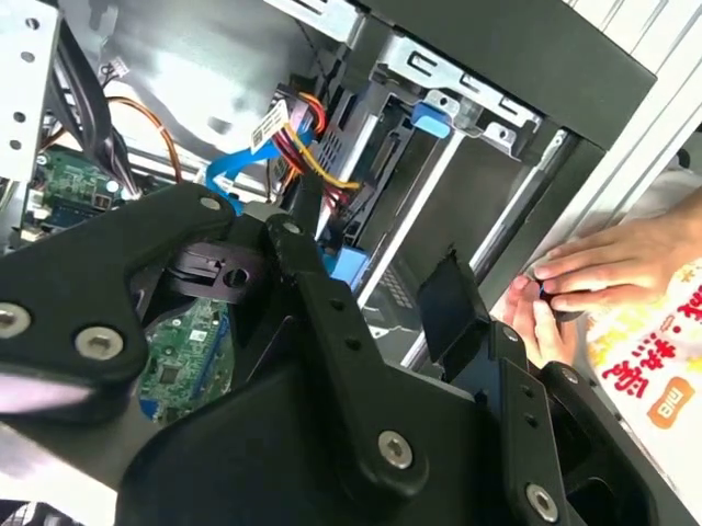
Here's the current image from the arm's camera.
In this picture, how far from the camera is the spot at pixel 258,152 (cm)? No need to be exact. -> 21 centimeters or so.
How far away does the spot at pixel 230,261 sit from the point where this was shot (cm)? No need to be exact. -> 10 centimeters, roughly.
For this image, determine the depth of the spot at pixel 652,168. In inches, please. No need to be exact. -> Its depth is about 18 inches.
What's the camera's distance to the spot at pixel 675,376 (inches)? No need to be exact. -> The camera is 22 inches from the spot at pixel 675,376.
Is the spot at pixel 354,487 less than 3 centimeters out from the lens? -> no
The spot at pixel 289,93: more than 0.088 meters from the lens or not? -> yes
